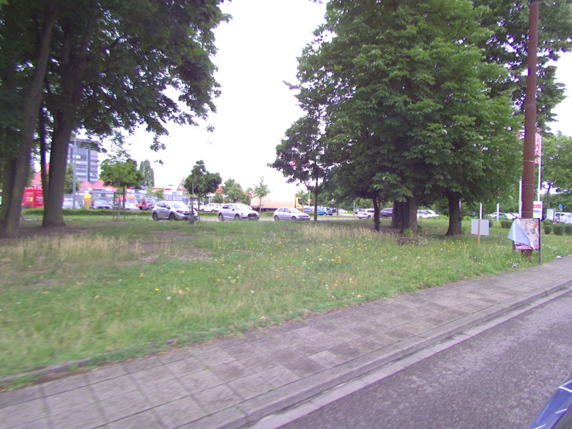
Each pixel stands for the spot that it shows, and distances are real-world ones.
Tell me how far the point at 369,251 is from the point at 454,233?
42.5ft

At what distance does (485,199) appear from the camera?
643 inches

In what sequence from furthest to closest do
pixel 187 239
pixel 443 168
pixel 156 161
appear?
1. pixel 156 161
2. pixel 443 168
3. pixel 187 239

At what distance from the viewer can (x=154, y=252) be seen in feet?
33.5

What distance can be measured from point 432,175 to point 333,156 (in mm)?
6752

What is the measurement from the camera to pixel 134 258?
8921 mm

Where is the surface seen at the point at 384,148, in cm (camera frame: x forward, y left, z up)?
(1553, -426, 278)

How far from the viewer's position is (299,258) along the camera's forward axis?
8.81 metres

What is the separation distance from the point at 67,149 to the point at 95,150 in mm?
2873

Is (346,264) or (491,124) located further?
(491,124)

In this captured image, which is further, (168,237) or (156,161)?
(156,161)

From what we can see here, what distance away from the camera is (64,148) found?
645 inches

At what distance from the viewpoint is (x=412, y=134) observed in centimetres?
1695

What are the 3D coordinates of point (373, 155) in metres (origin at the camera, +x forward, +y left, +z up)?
(16.80, -4.12, 2.68)

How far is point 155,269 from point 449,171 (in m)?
13.0

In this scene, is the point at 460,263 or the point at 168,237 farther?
the point at 168,237

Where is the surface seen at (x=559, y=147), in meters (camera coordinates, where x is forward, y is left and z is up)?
(50.54, -38.61, 9.14)

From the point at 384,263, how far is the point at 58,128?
15.8m

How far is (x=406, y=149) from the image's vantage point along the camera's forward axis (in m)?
16.0

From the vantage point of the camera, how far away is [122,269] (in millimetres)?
7439

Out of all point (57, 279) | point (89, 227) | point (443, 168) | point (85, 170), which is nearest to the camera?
point (57, 279)

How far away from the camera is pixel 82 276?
6.38 metres

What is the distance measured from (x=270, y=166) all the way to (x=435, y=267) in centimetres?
2367
